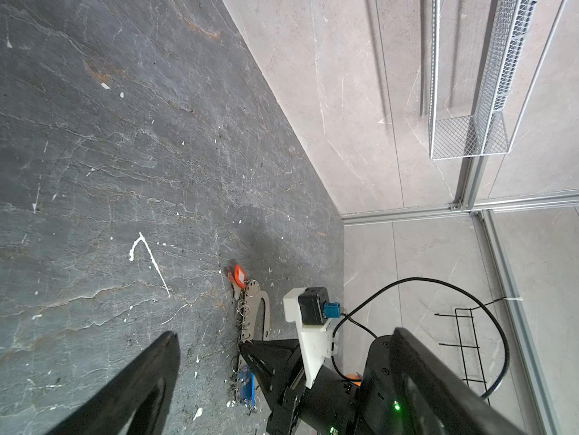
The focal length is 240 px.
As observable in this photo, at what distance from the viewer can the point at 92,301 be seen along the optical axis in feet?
0.628

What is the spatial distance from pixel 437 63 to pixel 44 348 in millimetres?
506

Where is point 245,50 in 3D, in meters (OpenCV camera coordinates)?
(-0.080, -0.280, 0.423)

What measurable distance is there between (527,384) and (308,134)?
0.817 metres

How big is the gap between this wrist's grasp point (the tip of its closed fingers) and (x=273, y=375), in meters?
0.262

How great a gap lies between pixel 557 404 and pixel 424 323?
0.298 m

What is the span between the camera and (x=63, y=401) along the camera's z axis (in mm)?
172

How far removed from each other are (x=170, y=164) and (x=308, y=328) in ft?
0.745

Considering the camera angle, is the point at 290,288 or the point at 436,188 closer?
the point at 290,288

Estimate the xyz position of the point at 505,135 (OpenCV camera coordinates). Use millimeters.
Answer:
(418, -148, 471)

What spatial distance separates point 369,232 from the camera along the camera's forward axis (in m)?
0.989

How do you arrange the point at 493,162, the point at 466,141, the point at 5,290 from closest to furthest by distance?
the point at 5,290, the point at 466,141, the point at 493,162

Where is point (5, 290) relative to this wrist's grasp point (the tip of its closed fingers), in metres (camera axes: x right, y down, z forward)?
(-0.175, -0.004, 0.054)

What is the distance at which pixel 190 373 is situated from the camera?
0.268 m

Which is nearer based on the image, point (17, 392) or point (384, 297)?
point (17, 392)

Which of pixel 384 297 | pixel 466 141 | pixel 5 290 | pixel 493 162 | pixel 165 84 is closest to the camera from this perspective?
pixel 5 290

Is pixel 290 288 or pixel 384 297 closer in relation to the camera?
pixel 290 288

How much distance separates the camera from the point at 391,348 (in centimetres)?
9.5

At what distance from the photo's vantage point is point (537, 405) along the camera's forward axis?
2.022 feet

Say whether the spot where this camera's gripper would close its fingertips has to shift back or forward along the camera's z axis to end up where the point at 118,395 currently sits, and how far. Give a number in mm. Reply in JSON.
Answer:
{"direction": "back", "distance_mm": 29}

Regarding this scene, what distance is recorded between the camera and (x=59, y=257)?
174mm

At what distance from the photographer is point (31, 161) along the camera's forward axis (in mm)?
164

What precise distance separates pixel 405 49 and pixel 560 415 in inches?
33.82

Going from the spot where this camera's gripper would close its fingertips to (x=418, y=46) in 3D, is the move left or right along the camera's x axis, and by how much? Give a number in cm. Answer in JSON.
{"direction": "right", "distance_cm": 24.1}

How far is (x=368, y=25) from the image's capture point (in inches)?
16.36

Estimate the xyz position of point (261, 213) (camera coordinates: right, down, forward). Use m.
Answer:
(-0.050, -0.008, 0.426)

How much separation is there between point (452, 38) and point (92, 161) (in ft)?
1.853
